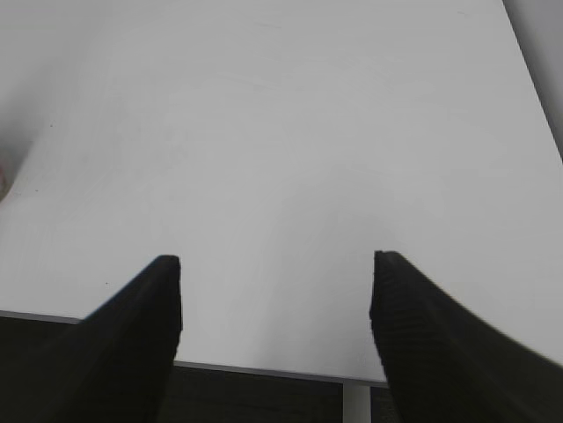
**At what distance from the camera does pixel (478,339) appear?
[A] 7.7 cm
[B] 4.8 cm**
[A]

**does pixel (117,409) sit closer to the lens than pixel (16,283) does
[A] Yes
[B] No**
[A]

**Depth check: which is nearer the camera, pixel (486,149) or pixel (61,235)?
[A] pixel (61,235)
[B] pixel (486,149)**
[A]

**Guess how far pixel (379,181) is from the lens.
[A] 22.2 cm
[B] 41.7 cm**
[B]

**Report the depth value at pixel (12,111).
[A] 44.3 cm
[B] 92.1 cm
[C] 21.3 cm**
[A]

